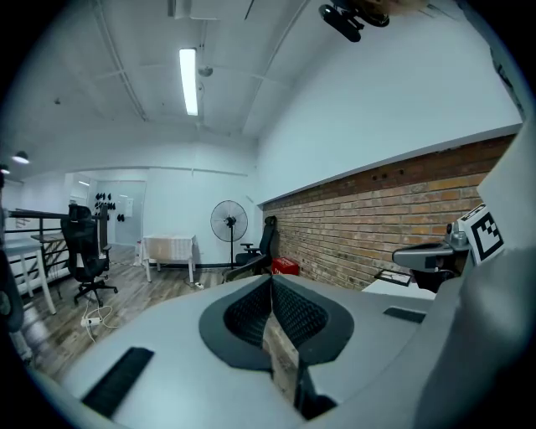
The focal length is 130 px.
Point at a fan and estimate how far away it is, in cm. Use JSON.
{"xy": [228, 218], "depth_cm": 227.2}
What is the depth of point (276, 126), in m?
1.933
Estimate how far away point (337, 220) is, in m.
1.005
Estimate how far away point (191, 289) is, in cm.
152.7
